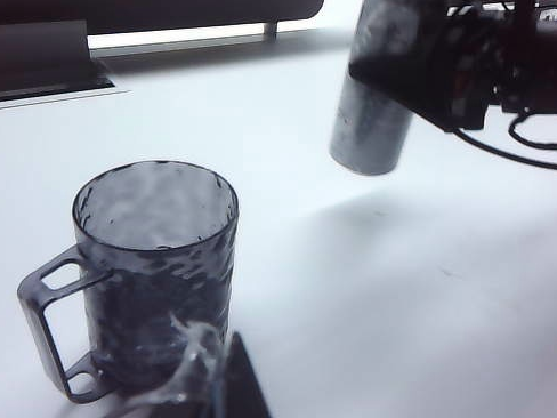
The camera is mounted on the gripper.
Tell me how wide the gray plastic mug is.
To grasp the gray plastic mug, the gripper must open about 9.0 cm.

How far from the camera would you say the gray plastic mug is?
The estimated depth of the gray plastic mug from the camera is 21.5 cm.

